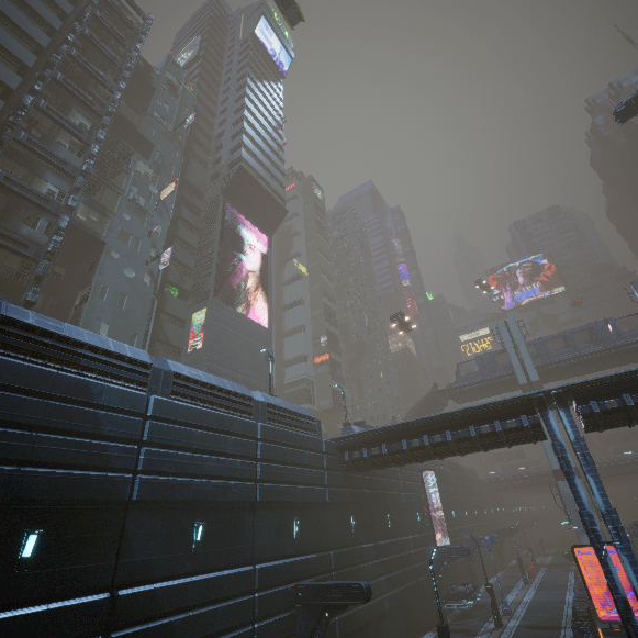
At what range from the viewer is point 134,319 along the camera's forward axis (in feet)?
93.6

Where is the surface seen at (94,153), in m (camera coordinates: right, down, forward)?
(-17.60, -13.06, 28.11)

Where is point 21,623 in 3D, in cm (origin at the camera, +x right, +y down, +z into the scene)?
(-716, 733, 871)

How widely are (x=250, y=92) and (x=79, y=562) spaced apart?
193 ft

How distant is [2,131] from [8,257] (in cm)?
792

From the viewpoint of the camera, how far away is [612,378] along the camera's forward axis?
16871 mm

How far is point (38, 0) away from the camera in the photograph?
2757cm

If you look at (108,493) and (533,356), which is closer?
(108,493)

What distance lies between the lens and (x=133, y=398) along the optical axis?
42.4 ft

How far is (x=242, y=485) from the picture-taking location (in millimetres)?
15698

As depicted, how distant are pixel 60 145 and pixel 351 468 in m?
33.0

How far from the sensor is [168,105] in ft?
138

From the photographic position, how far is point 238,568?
47.2 ft

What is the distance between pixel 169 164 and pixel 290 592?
130ft

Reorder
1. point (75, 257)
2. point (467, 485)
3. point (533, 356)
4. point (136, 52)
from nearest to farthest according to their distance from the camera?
point (75, 257) < point (136, 52) < point (533, 356) < point (467, 485)

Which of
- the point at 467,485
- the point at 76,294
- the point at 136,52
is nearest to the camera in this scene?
the point at 76,294

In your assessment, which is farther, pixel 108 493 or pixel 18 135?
pixel 18 135

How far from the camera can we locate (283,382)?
204 feet

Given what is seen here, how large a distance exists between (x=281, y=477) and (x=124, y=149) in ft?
110

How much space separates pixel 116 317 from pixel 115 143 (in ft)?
58.4

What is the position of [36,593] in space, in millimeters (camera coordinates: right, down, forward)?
(-7233, 7048, 9262)

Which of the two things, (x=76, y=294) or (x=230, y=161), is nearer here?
(x=76, y=294)

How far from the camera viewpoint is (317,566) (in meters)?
18.0
